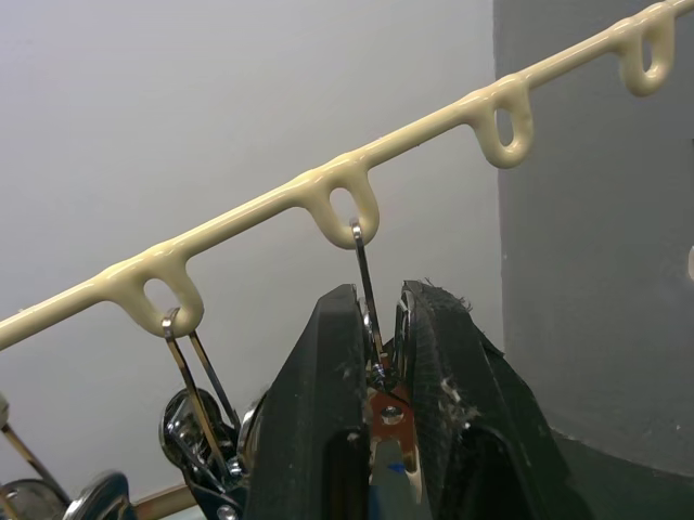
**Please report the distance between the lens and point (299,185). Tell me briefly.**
In camera coordinates, point (299,185) has a depth of 10 cm.

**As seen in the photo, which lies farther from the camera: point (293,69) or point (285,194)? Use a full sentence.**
Seen from the camera, of point (293,69) and point (285,194) the further one is point (293,69).

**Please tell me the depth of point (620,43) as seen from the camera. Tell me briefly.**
Looking through the camera, point (620,43) is about 11 cm away.

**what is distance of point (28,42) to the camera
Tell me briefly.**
Point (28,42) sits 61 cm from the camera.

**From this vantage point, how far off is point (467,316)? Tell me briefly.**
The camera's distance to point (467,316) comes out to 8 cm.

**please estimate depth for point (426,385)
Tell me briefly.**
The camera sees point (426,385) at a depth of 7 cm.

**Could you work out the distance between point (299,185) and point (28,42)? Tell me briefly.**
Going straight from point (299,185) to point (28,42) covers 74 cm.

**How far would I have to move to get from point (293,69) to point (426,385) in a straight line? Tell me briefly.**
The 3D distance between point (293,69) and point (426,385) comes to 75 cm.

